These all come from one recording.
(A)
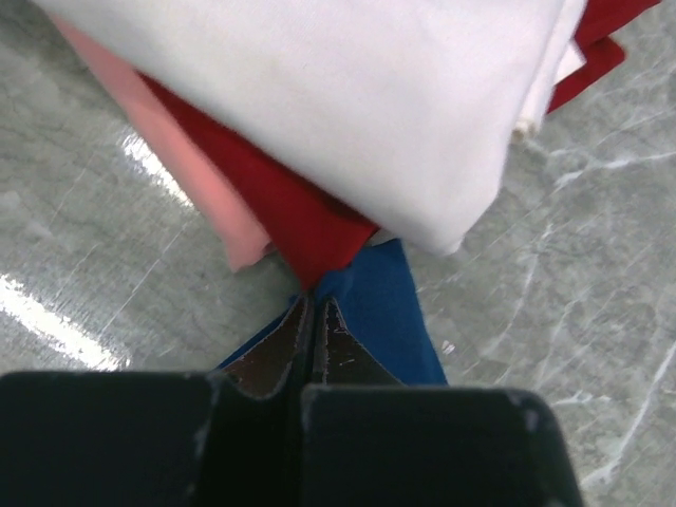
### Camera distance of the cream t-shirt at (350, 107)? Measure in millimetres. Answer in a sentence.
The depth is 117 mm.

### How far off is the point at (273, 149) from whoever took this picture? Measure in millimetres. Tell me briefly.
Maybe 119 mm.

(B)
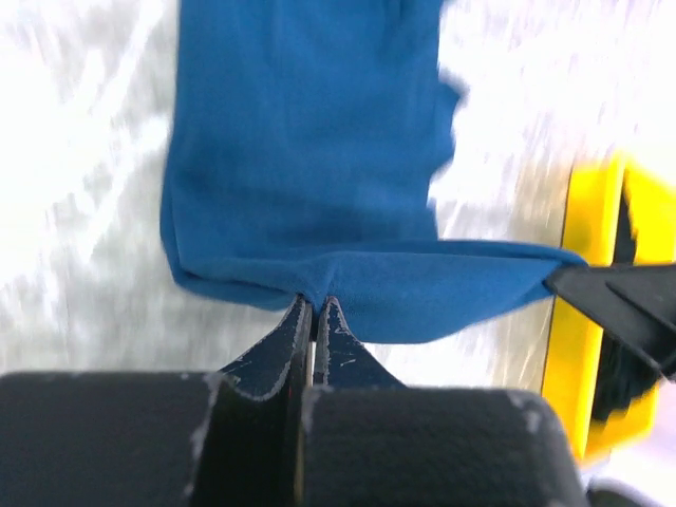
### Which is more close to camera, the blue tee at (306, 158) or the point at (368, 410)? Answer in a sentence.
Pretty sure it's the point at (368, 410).

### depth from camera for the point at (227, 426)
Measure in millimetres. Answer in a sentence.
I'd say 41 mm.

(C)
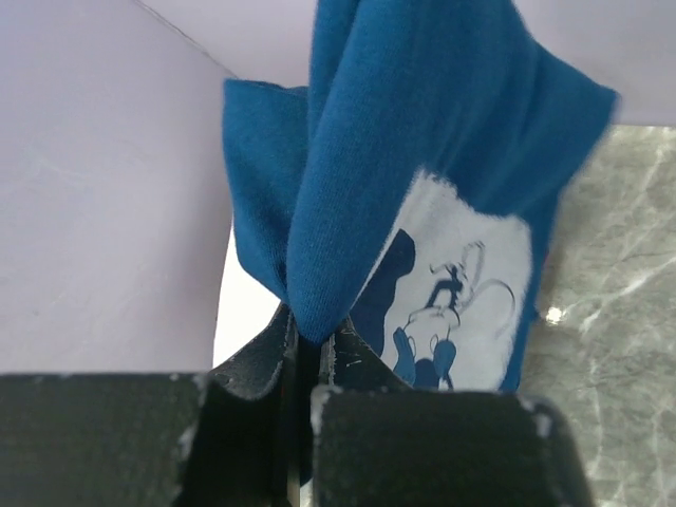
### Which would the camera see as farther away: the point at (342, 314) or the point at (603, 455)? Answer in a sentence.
The more distant is the point at (603, 455).

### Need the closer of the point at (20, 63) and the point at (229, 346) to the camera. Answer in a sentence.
The point at (20, 63) is in front.

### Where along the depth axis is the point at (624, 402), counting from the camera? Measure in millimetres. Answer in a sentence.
I'd say 290 mm.

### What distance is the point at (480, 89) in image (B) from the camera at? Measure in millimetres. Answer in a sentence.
I'd say 404 mm.

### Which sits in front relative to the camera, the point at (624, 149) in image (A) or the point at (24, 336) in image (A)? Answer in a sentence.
That would be the point at (24, 336) in image (A).

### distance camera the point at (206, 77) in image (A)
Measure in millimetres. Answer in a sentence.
That's 108 mm.

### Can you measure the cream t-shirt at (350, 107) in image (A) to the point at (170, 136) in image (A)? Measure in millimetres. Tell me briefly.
70 mm

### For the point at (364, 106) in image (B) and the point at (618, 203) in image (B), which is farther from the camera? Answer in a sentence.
That would be the point at (618, 203) in image (B).

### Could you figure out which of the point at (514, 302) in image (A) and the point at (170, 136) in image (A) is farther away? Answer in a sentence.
The point at (514, 302) in image (A) is farther.

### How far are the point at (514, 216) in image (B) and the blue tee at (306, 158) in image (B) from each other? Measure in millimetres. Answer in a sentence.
I get 277 mm.

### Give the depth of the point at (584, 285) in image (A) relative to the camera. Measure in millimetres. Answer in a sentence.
The depth is 242 mm.

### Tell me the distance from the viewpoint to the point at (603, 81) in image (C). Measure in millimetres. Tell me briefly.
Maybe 267 mm.

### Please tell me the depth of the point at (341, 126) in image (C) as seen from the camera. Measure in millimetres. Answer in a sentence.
Its depth is about 96 mm.

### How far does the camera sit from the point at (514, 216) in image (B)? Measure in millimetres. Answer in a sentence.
The point at (514, 216) in image (B) sits about 458 mm away.

